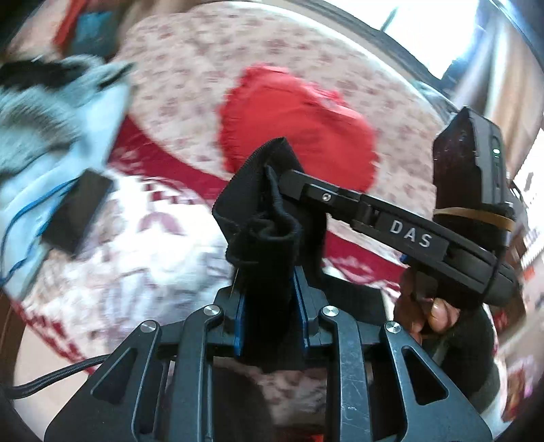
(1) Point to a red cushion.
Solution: <292, 122>
